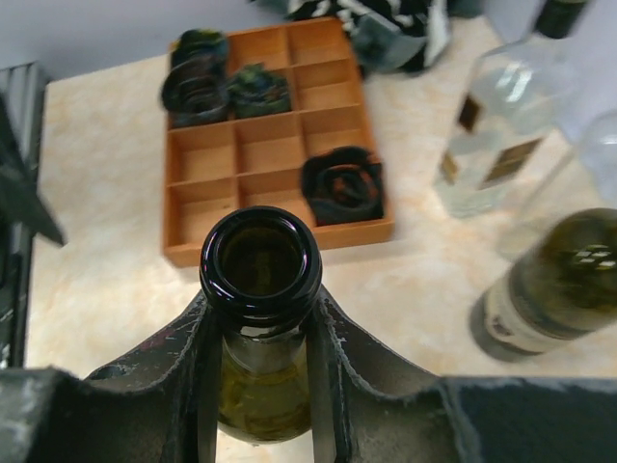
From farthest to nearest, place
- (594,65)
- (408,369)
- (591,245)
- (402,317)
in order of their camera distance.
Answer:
(594,65)
(402,317)
(591,245)
(408,369)

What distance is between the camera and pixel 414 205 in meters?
0.521

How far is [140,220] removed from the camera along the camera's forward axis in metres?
0.531

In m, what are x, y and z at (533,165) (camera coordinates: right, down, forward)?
(0.280, -0.082, 0.538)

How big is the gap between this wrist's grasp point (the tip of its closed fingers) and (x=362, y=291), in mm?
339

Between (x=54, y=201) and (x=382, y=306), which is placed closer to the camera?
(x=382, y=306)

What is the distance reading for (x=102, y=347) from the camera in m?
0.459

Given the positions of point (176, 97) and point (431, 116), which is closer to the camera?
point (176, 97)

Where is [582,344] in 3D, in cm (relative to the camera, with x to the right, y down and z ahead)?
(27.9, 11.6, 44.0)

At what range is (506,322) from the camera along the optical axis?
0.362 meters

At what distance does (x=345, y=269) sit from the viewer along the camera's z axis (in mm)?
488

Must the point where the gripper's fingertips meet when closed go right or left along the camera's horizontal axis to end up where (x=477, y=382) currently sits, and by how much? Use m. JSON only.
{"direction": "right", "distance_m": 0.028}

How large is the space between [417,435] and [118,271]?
0.530 meters

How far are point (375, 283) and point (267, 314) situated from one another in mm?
397

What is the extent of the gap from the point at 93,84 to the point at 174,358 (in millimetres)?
705

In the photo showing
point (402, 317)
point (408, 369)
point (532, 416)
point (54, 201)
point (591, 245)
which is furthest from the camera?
point (54, 201)

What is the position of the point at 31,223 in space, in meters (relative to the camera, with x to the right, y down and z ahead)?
(-0.213, -0.006, 0.304)

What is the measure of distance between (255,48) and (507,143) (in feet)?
1.300

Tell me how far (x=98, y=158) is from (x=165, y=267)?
0.212 meters

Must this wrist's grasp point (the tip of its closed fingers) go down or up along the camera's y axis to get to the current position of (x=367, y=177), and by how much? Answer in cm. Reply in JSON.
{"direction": "up", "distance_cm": 8.1}

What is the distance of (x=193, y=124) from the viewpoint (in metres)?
0.534

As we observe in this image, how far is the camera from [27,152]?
59.0 centimetres

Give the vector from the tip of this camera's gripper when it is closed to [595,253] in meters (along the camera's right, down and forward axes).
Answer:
(0.191, -0.008, 0.120)

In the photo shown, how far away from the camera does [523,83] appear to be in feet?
1.123

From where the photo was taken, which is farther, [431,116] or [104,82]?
[104,82]

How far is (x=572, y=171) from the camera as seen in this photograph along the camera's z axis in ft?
1.149

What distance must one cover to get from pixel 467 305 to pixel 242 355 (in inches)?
16.26
